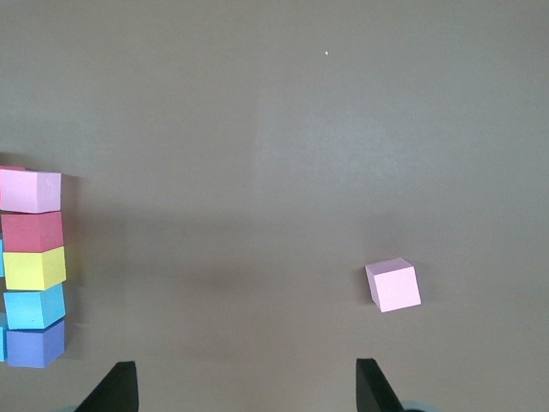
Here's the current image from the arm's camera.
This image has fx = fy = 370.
The displacement taking the pink block at (394,286) to the red block at (27,232), expressed in the camera's left/right, up/down and forward/back, is 22 inches left, 3 inches up and 0 inches forward.
Vertical direction in the photo, the light blue block at (32,310) to the red block at (27,232): up.
From the camera's view, relative to the light blue block at (32,310), the pink block at (394,286) is on the right.
To reach the pink block at (394,286), the yellow block at (30,270) would have to move horizontally in the image, toward the right.
